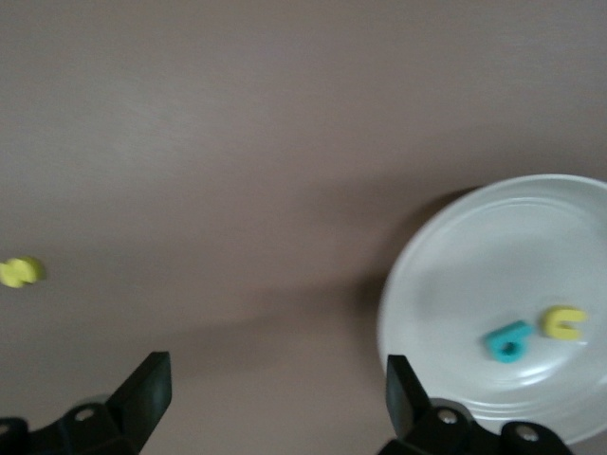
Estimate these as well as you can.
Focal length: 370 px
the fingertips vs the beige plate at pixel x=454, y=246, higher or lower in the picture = lower
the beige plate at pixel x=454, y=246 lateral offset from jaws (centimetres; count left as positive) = -11.4
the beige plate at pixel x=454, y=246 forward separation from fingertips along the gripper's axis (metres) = 0.091
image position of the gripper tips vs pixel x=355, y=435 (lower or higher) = higher
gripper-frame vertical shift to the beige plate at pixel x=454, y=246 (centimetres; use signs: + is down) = -3.7
